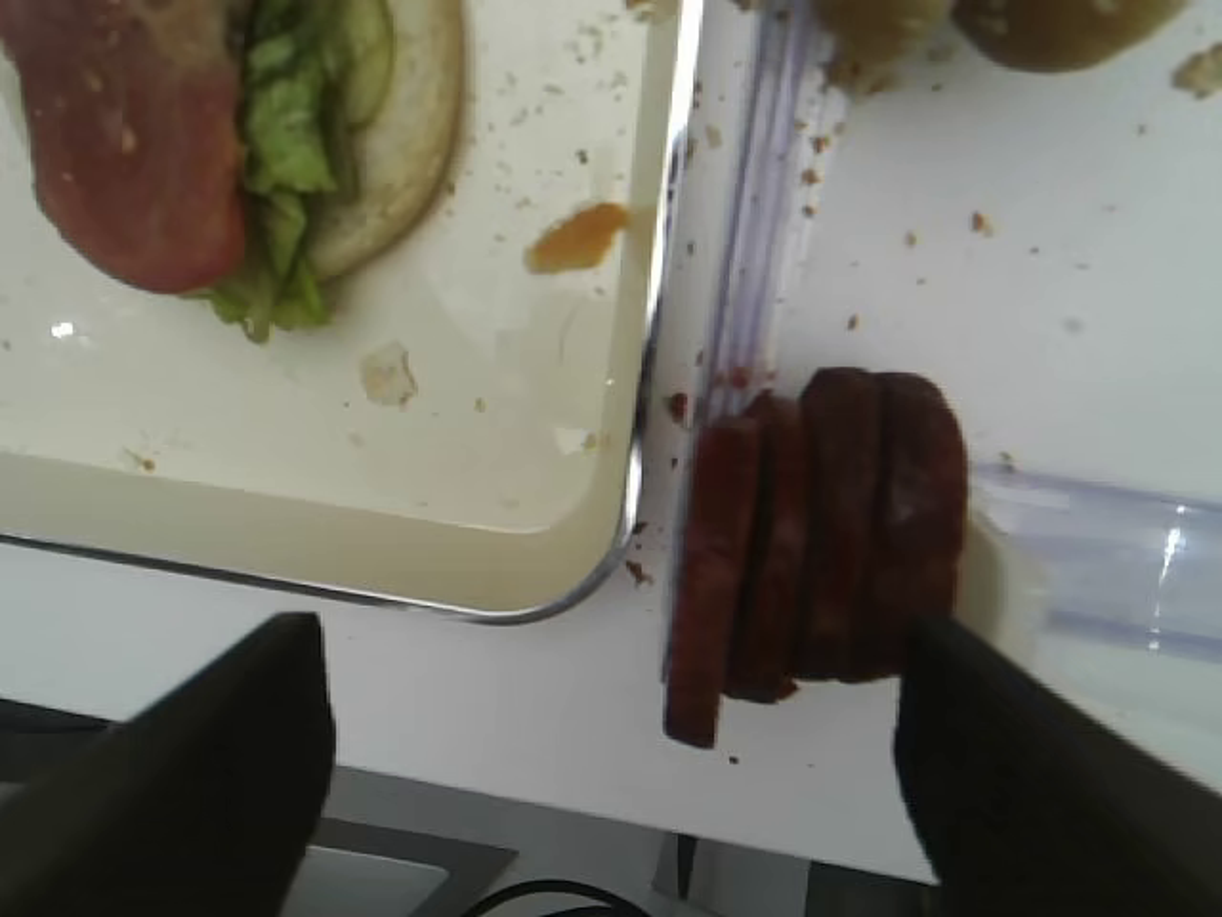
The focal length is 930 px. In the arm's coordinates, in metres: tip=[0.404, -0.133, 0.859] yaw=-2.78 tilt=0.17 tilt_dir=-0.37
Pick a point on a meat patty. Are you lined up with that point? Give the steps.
Meat patty: pixel (718, 507)
Spot straight below the gripper: (665, 472)
Error right in the picture: about 0.013 m
Error up in the picture: about 0.014 m (measured parallel to the ground, though from here the point appears below the landing spot)
Picture right, in the arm's axes = (cos(yaw), sin(yaw)) = (cos(-2.78), sin(-2.78)) = (-0.935, -0.354)
Picture up, in the arm's axes = (-sin(yaw), cos(yaw)) = (0.354, -0.935)
Move = error right * picture right + error up * picture up = 0.013 * (-0.935, -0.354) + 0.014 * (0.354, -0.935) = (-0.007, -0.018) m
Goal = tip + move = (0.404, -0.133) + (-0.007, -0.018) = (0.397, -0.151) m
Distance to move = sqrt((-0.007)^2 + (-0.018)^2) = 0.019 m
Lined up (within 0.02 m)? 0.019 < 0.02, so yes
